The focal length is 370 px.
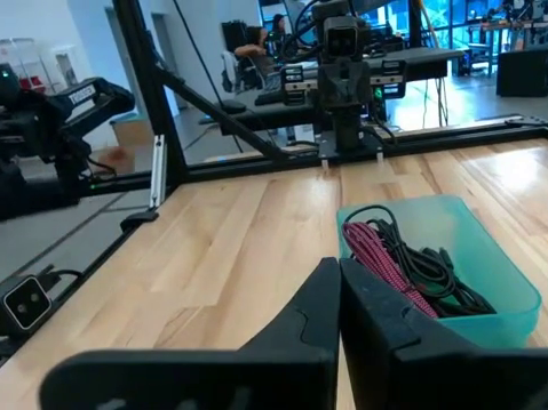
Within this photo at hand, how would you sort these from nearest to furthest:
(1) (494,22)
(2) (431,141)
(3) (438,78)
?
1. (2) (431,141)
2. (3) (438,78)
3. (1) (494,22)

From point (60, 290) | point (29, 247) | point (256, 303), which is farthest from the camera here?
point (29, 247)

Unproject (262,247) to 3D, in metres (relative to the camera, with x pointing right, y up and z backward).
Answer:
(-0.014, -0.055, -0.487)

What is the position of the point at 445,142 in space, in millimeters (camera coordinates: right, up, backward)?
(337, 123, -699)

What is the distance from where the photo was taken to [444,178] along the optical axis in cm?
57.3

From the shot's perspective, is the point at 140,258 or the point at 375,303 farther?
the point at 140,258

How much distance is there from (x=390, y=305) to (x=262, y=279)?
356 mm

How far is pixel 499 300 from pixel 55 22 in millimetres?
5768

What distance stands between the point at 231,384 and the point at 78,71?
5.789 metres

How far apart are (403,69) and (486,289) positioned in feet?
1.195

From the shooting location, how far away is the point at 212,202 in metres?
0.672

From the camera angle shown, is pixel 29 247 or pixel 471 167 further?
pixel 29 247

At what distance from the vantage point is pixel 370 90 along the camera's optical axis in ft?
1.739

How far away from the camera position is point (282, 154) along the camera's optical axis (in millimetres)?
763

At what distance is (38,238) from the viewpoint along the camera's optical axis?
3001mm

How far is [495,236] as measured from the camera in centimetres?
40.1

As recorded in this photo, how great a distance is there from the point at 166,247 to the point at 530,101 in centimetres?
504.6

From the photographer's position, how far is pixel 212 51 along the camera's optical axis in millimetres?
5229

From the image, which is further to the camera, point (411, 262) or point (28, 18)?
point (28, 18)

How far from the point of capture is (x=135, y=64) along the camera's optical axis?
28.09 inches

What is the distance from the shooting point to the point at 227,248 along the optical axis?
0.503 m

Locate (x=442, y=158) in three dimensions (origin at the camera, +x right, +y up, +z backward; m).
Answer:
(0.313, 0.087, -0.661)

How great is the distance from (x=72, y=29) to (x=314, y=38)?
525.7 cm
